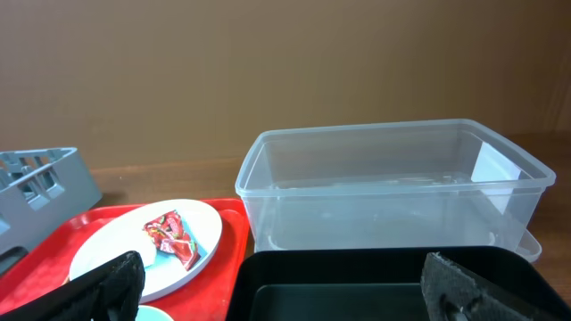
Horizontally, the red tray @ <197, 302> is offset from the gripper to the left.
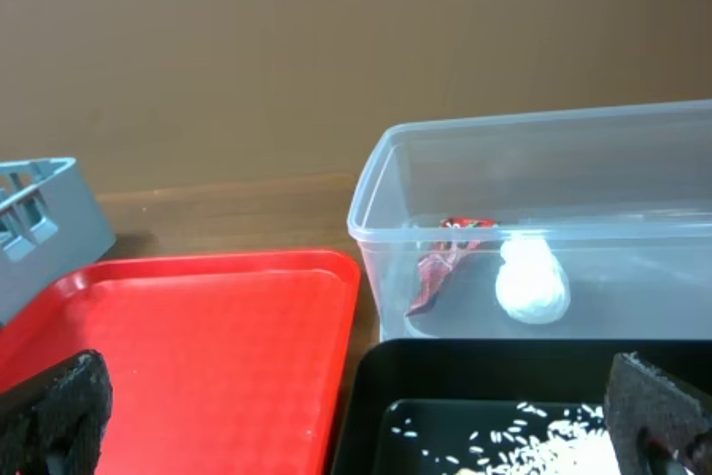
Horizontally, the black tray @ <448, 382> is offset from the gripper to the right.
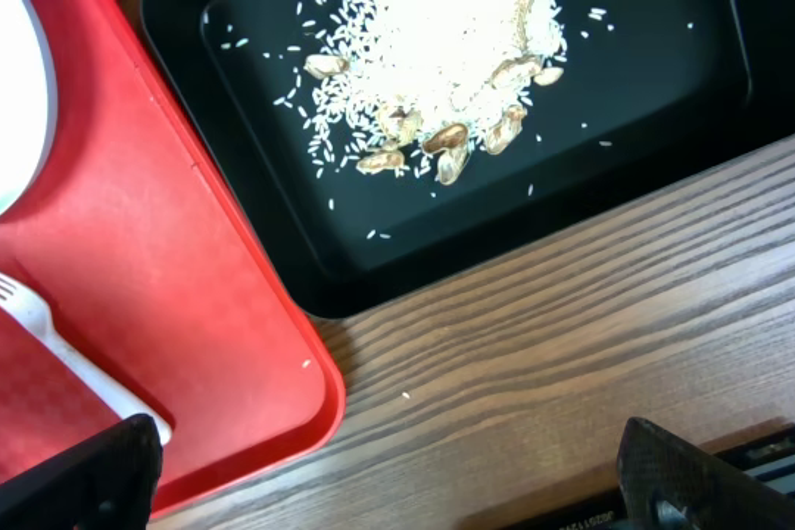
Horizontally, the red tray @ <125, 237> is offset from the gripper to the left.
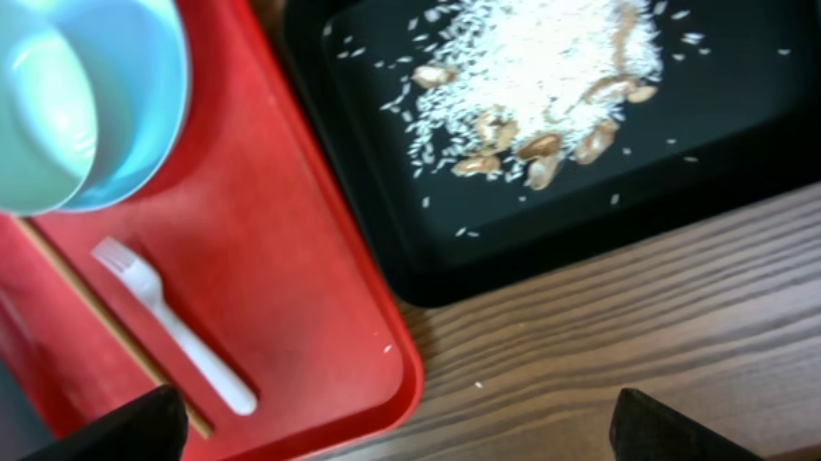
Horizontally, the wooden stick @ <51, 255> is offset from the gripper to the left.
